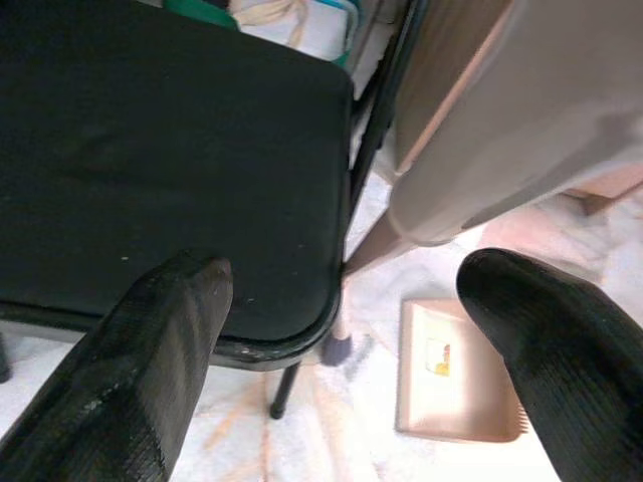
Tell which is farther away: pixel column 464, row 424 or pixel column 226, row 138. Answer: pixel column 464, row 424
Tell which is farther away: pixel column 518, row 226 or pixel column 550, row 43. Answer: pixel column 518, row 226
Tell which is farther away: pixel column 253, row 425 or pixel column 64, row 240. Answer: pixel column 253, row 425
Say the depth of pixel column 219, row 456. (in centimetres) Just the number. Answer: 62.8
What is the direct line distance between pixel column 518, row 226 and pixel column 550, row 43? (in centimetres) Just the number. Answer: 103.6
